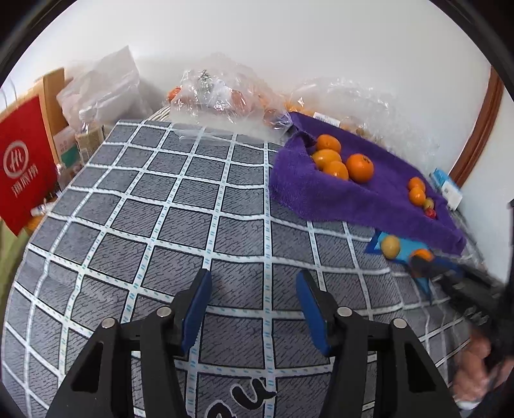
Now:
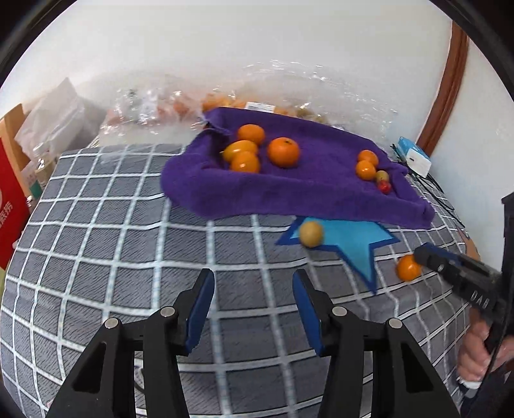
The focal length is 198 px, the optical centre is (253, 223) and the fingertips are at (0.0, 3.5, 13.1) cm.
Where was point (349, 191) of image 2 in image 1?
[414, 213]
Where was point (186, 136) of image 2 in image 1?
[264, 133]
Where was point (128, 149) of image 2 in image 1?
[205, 131]
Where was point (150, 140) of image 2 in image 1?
[228, 128]
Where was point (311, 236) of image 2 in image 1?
[393, 249]
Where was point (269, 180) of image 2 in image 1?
[365, 193]
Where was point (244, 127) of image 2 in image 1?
[323, 137]
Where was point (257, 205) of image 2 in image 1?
[349, 214]
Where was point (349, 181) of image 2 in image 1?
[407, 204]
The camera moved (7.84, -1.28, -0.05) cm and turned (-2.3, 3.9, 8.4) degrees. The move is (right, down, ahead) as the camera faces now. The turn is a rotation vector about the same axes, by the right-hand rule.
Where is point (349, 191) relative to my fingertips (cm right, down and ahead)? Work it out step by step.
Match in image 1: (414, 213)
Lens distortion: too large to triangulate
Depth ≈ 19.2 cm
Right of the camera ≈ 10.2 cm
Down from the camera ≈ -3.3 cm
From the fingertips = (right, down, depth) - fingertips = (10.2, -3.3, 19.2) - (0.0, 3.5, 13.1) = (10.2, -6.8, 6.1) cm
Between the fingers? no
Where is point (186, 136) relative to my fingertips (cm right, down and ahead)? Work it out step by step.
Match in image 1: (264, 133)
Lens distortion: too large to triangulate
Depth ≈ 25.5 cm
Right of the camera ≈ -9.7 cm
Down from the camera ≈ -12.6 cm
From the fingertips = (right, down, depth) - fingertips = (-9.7, -12.6, 25.5) - (0.0, 3.5, 13.1) = (-9.7, -16.1, 12.4) cm
Between the fingers? no
